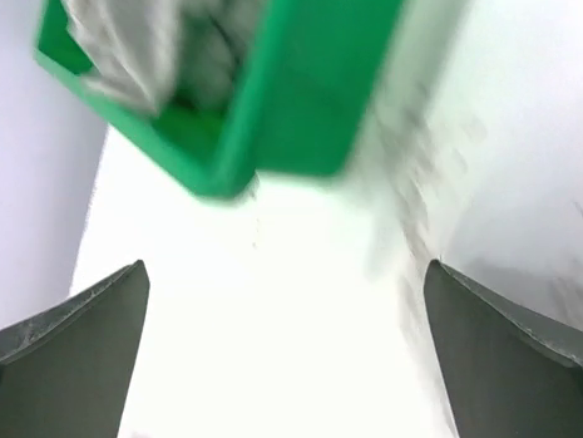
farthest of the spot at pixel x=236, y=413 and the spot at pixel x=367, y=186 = spot at pixel x=236, y=413
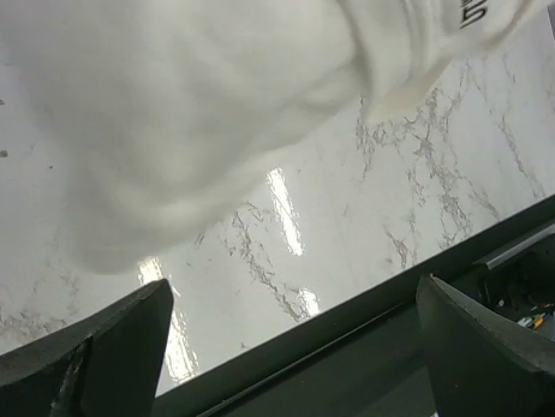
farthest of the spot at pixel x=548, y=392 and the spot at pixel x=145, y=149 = spot at pixel x=145, y=149
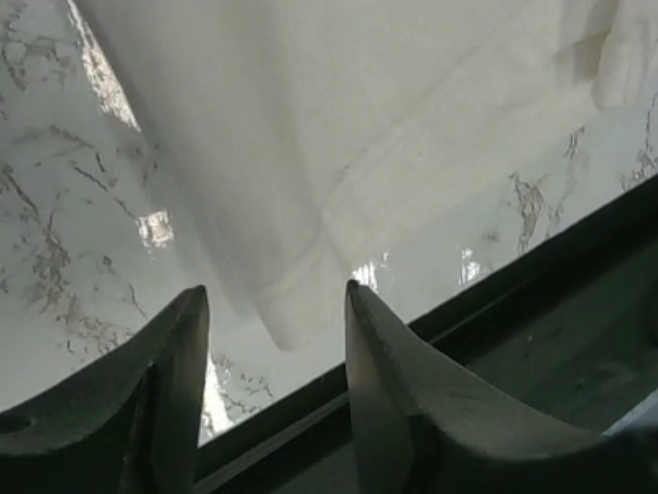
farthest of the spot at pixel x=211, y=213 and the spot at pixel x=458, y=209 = spot at pixel x=458, y=209
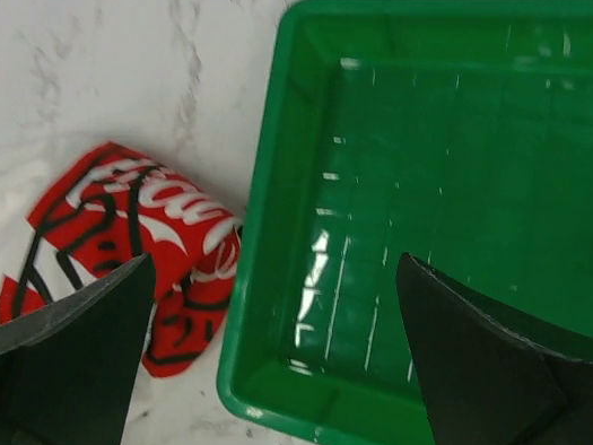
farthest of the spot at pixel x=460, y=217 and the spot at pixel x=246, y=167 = spot at pixel x=246, y=167
